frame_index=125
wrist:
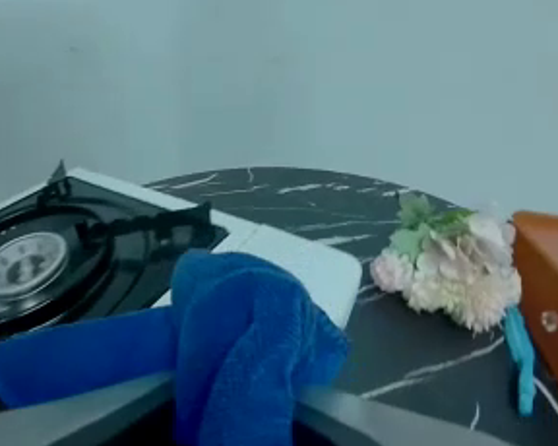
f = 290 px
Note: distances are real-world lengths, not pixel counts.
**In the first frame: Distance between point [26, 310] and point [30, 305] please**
roughly 0.5 centimeters

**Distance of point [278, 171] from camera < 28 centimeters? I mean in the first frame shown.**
no

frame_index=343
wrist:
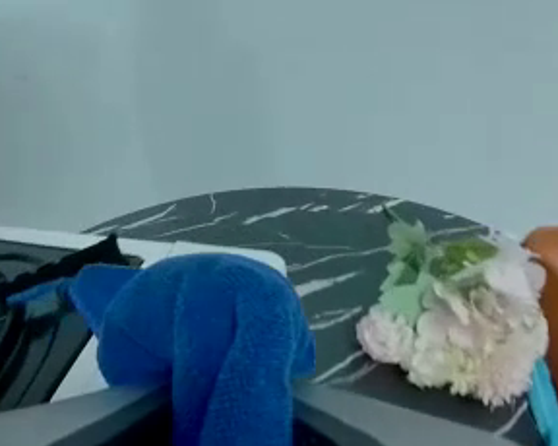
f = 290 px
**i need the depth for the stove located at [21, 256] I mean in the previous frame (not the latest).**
roughly 16.7 centimeters

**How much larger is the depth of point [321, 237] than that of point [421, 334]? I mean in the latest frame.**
roughly 16.9 centimeters

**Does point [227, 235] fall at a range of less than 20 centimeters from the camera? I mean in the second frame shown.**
no

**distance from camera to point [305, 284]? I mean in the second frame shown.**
roughly 29.0 centimeters

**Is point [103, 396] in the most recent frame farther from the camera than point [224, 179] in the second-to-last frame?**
no

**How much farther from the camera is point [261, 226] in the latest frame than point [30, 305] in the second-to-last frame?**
25.1 centimeters

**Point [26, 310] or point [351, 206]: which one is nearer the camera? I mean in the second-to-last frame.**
point [26, 310]

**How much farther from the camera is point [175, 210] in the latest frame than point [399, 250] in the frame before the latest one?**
13.2 centimeters

